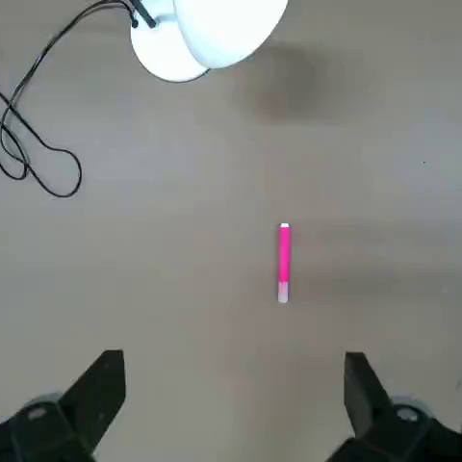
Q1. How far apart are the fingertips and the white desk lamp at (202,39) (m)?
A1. 0.283

